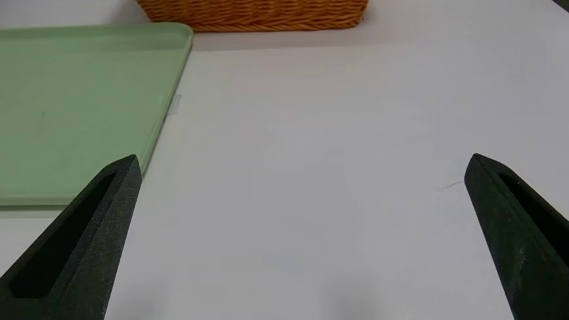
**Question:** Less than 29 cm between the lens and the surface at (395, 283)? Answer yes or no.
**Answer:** yes

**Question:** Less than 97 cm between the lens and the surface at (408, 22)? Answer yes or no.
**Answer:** yes

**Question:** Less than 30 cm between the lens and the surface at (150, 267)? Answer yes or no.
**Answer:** yes

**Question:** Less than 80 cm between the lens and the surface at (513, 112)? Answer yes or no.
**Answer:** yes

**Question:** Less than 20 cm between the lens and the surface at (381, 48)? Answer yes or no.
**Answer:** no

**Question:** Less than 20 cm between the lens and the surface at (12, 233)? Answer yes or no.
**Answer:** no

